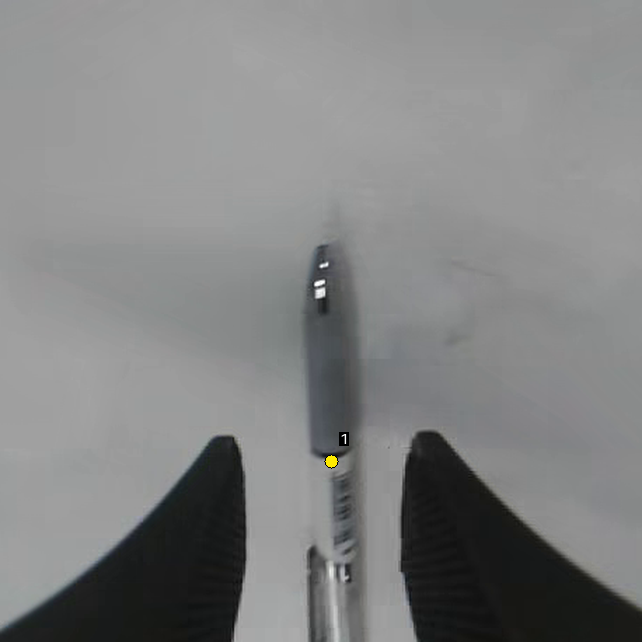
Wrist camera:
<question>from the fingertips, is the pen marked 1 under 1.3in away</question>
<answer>no</answer>
